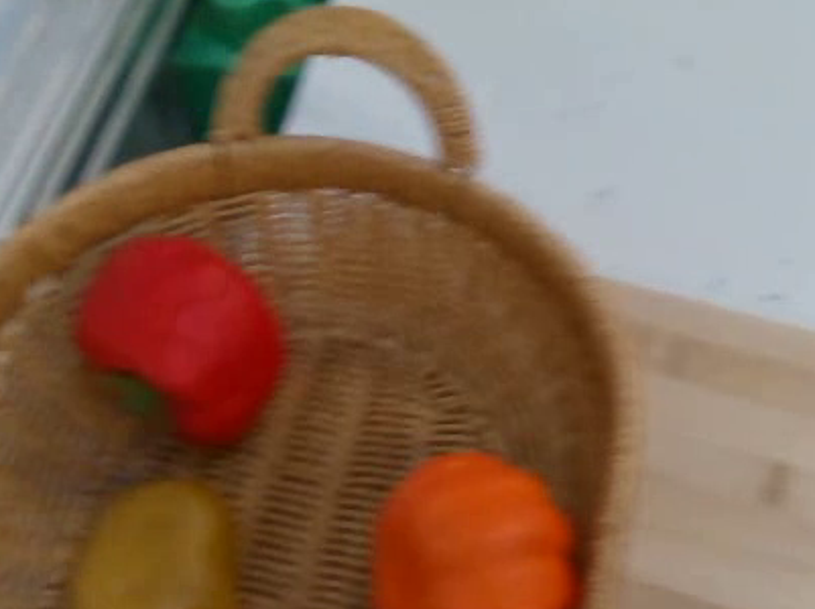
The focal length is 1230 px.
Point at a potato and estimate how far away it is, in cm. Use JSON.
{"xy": [149, 605], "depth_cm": 40.3}
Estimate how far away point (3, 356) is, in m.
0.480
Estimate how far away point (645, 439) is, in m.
0.498
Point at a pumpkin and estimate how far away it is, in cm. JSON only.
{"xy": [474, 571], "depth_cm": 38.3}
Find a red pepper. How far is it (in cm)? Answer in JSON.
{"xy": [183, 337], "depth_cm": 45.0}
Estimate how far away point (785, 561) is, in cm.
46.7
